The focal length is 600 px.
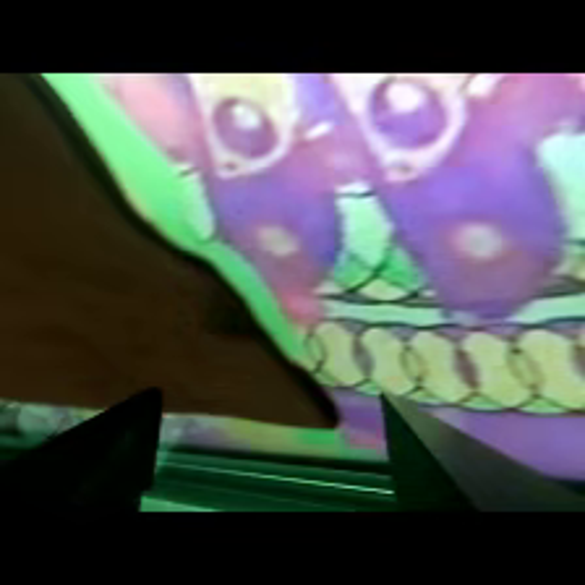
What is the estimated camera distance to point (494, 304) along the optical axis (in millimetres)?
148

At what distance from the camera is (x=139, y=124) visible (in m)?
0.149

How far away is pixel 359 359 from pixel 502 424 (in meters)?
0.047

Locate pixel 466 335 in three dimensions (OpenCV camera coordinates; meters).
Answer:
(0.056, 0.003, 0.159)

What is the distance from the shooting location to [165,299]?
0.653 ft

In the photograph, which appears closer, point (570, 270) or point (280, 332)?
point (570, 270)

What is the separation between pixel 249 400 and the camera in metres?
0.227

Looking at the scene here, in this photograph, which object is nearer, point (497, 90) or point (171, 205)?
point (497, 90)

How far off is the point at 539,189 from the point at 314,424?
0.124 meters

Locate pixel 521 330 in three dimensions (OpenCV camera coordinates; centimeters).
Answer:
(6.7, 0.1, 15.1)

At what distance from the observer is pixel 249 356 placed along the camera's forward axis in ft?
0.674

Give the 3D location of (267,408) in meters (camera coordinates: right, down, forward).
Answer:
(0.005, 0.032, 0.227)

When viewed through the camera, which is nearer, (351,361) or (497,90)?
(497,90)

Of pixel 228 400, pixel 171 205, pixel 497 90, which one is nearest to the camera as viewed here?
pixel 497 90

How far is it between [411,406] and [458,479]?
39mm

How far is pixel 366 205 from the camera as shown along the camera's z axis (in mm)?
140

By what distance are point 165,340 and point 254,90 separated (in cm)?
11.0

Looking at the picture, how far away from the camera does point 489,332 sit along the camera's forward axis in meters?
0.155

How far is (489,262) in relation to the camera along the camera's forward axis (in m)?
0.139

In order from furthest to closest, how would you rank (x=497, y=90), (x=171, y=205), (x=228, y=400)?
(x=228, y=400), (x=171, y=205), (x=497, y=90)

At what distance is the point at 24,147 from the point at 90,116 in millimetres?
29

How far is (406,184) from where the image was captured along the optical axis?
0.132m

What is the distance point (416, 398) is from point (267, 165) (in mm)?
89
